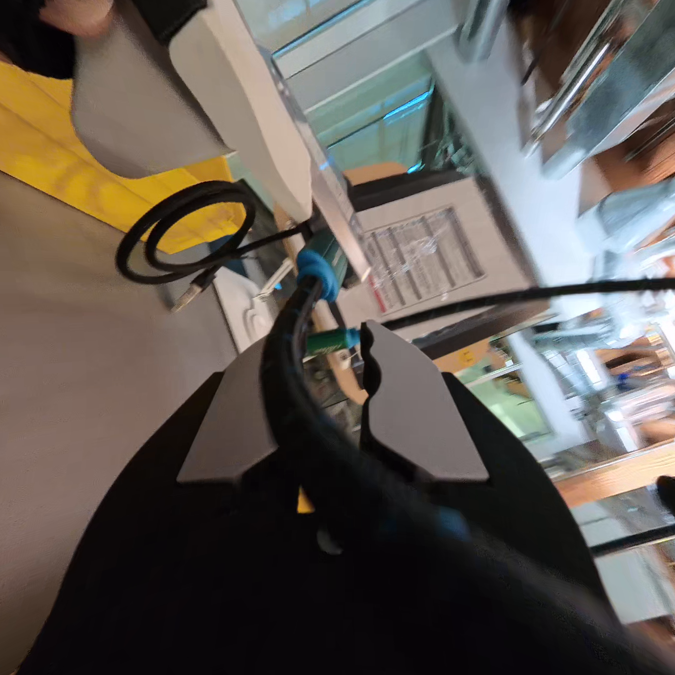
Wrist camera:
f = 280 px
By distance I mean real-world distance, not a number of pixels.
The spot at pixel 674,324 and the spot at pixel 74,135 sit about 324.0 centimeters from each other.
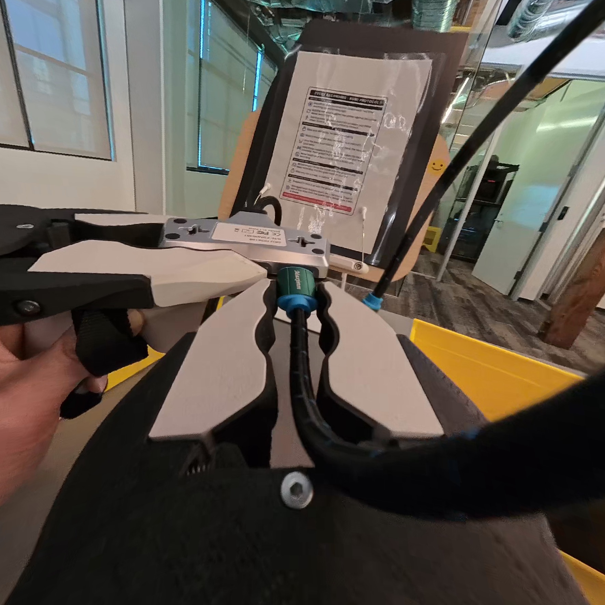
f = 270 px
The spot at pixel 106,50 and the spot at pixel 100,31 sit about 14.8 centimeters from each other.
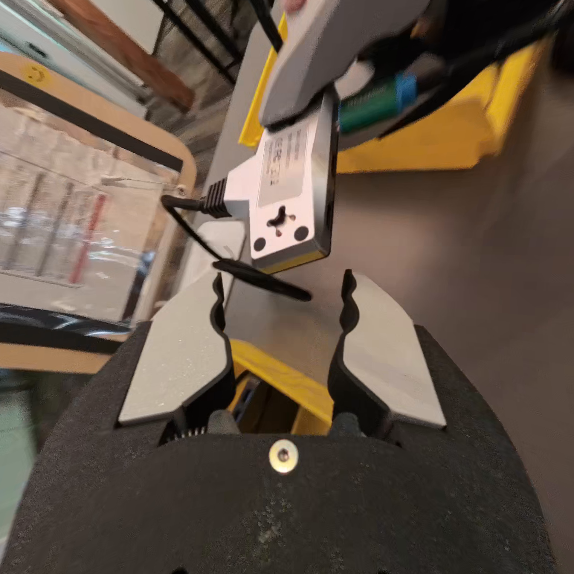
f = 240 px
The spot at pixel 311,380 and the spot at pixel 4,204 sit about 40.1 centimeters from each other.
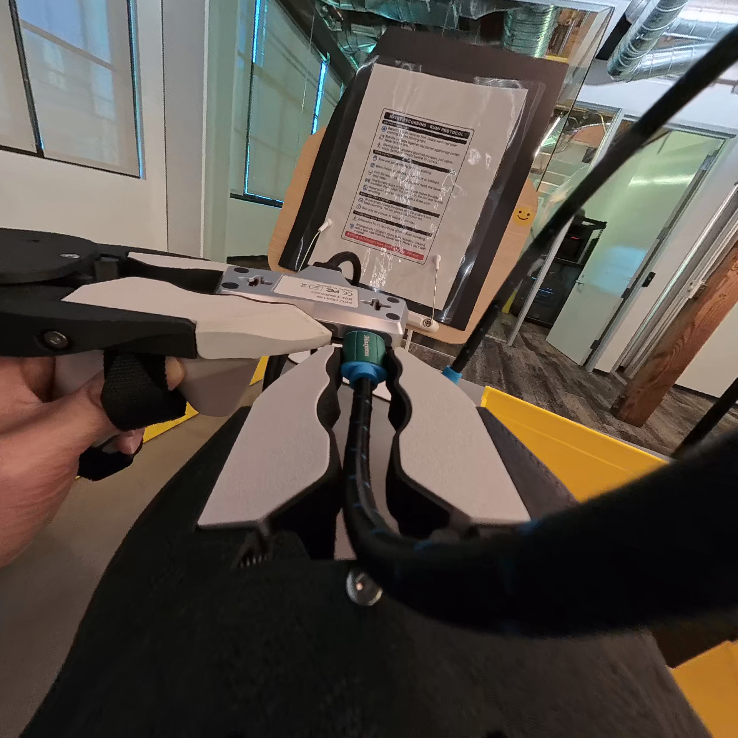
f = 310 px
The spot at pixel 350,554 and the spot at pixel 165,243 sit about 381.8 centimeters from each other.
